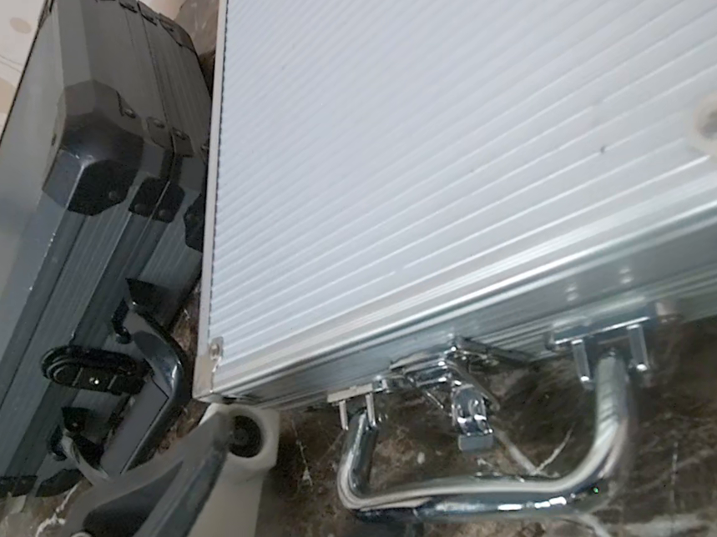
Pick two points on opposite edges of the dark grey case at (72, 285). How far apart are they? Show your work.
True span ≈ 36.0 cm
Edges: (3, 495), (162, 16)
Apparent span = √((162 - 3)² + (495 - 16)²) = 505 px
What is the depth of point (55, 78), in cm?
32.8
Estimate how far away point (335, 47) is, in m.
0.189
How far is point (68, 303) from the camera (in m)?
0.341
